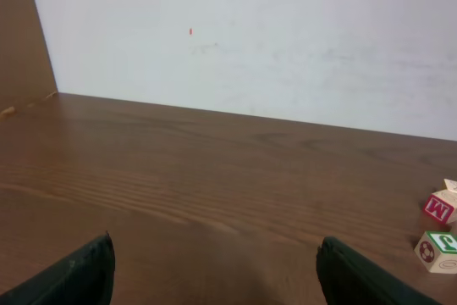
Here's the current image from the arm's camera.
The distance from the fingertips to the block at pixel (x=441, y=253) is 0.296 meters.
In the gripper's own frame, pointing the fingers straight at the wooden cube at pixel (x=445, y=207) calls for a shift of 0.284 meters right and 0.137 meters down.
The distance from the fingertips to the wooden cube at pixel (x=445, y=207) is 0.376 meters.
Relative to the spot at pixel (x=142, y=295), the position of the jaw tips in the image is higher.
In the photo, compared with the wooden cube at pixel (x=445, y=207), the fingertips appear lower.
